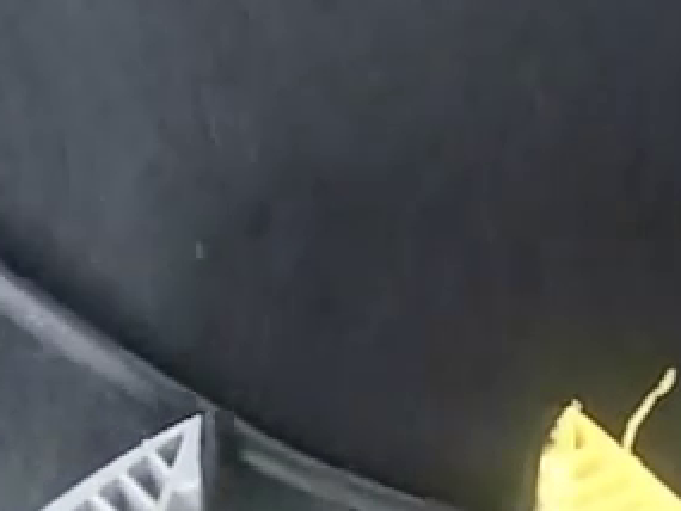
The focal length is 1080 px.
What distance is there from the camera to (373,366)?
0.403 ft

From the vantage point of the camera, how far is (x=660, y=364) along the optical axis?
125mm

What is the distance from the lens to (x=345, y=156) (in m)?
0.11

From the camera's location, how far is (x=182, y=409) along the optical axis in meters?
0.12

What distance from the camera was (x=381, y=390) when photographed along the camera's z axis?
124 mm

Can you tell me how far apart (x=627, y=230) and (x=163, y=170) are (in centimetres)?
5.0

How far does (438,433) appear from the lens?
0.415 feet

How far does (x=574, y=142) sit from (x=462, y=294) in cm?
2.0

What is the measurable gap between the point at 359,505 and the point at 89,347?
37 mm

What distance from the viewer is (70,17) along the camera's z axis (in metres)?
0.11

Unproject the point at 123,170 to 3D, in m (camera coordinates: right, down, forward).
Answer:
(-0.023, -0.009, 0.113)

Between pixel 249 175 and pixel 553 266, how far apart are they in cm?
3.5

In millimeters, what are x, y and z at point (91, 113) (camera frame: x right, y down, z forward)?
(-25, -14, 111)

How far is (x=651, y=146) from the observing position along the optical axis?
0.381 feet

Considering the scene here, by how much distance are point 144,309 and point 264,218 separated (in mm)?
17

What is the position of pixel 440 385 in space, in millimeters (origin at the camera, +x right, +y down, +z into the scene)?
(12, 15, 124)

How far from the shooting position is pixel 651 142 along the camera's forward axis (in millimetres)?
116

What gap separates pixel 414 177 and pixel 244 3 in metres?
0.03
